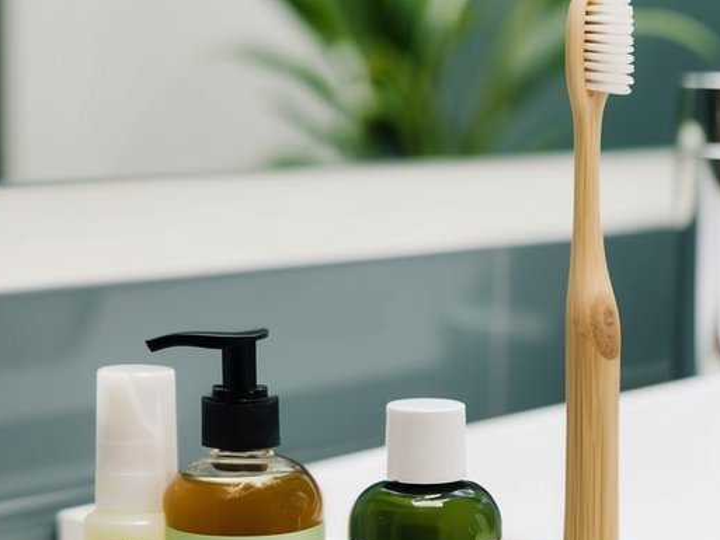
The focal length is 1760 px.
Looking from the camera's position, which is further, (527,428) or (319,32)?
(319,32)

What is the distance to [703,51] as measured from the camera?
1.29m

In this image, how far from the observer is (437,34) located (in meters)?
1.12

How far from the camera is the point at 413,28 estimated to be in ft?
3.64

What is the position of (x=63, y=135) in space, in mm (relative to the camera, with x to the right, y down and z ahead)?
(-149, -68, 912)

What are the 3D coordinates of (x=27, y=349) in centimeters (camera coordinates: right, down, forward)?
(-15, 4, 82)

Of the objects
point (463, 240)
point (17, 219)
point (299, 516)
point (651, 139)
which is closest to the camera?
point (299, 516)

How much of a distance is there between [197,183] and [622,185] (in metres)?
0.34

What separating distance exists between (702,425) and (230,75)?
1.07 ft

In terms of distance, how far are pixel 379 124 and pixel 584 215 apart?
453 millimetres

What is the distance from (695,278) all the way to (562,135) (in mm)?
149

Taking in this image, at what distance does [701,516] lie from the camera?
88cm

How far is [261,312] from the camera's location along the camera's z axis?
910 millimetres

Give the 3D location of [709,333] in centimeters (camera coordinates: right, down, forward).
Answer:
(20, 4, 101)

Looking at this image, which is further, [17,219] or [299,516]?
[17,219]

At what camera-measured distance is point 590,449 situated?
24.4 inches

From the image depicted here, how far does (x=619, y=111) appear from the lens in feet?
4.01

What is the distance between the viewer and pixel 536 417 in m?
0.87

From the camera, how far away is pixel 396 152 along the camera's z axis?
3.53ft

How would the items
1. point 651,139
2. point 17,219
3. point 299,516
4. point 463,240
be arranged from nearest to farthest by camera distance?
point 299,516
point 17,219
point 463,240
point 651,139

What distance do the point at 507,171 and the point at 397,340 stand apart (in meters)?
0.16

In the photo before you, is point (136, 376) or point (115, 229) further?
point (115, 229)

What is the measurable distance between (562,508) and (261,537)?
24 centimetres
